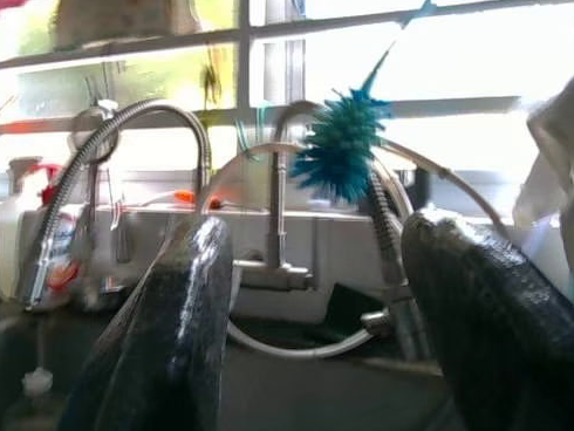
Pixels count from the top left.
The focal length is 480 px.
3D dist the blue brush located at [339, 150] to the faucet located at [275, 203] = 0.189 meters.
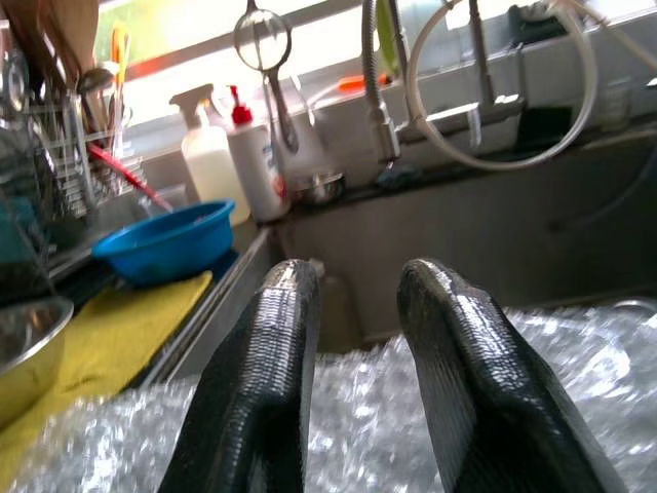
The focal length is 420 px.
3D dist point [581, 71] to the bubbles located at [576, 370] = 0.552 meters.
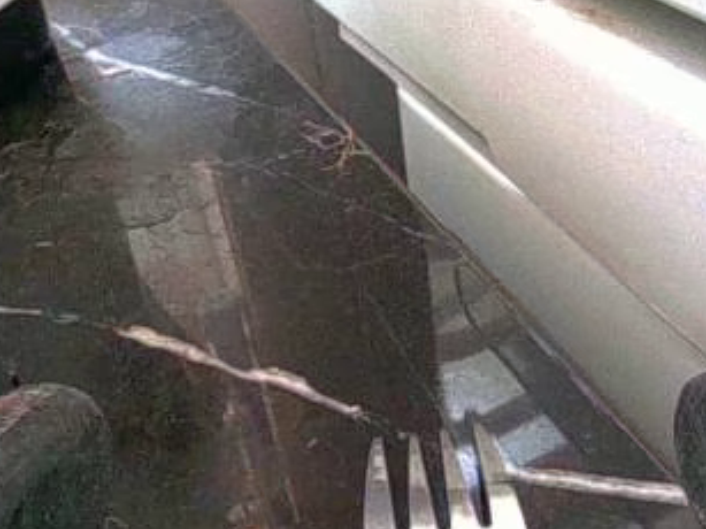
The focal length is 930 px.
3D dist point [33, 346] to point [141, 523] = 0.067 meters.
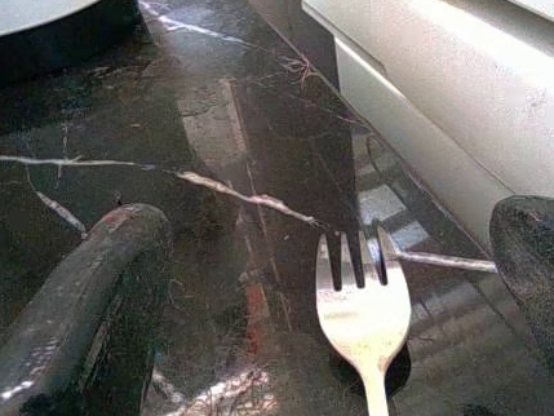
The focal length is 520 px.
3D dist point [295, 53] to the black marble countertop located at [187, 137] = 0.086 meters.
